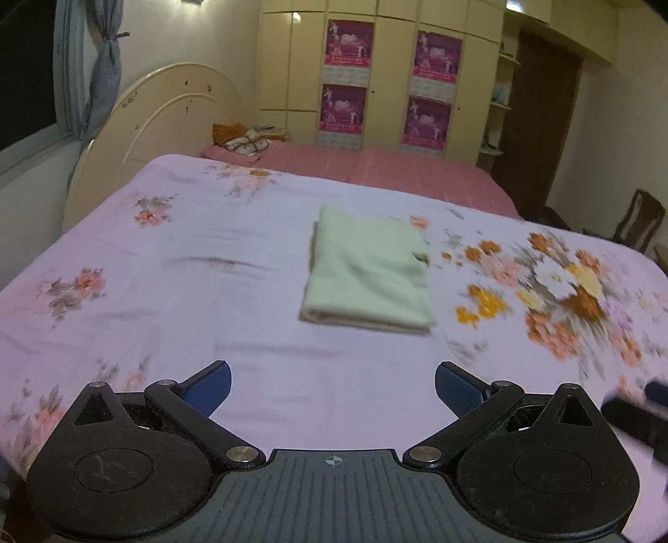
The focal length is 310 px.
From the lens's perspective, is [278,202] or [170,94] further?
[170,94]

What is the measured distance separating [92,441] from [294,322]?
13.46 inches

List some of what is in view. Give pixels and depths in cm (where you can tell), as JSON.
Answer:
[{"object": "lilac flowered bedspread", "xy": [188, 293], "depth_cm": 39.8}, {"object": "wooden chair", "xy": [639, 222]}, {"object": "pink bed", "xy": [397, 171], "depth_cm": 172.2}, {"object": "cream headboard", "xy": [159, 121], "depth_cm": 113.4}, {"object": "pale green garment", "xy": [370, 272], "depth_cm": 47.4}]

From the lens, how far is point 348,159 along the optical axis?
1.925 meters

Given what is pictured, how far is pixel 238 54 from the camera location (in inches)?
68.59

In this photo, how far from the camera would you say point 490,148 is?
2.663m

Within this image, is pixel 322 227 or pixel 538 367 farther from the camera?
pixel 322 227

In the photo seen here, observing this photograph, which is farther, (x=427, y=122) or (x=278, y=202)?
(x=427, y=122)

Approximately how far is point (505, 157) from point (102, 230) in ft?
11.458

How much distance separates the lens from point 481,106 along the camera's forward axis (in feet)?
7.275

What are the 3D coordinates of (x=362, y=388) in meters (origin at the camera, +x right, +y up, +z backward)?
(0.024, -0.105, -0.328)

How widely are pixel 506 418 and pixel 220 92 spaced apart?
2218mm

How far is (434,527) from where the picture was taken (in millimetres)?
43

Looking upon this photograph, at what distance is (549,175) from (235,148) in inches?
129.61

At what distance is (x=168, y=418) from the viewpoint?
7.4 cm

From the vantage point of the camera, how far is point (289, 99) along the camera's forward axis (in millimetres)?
2328

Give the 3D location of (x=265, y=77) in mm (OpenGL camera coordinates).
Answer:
(-653, 1878, -2196)

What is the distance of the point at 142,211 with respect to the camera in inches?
20.44
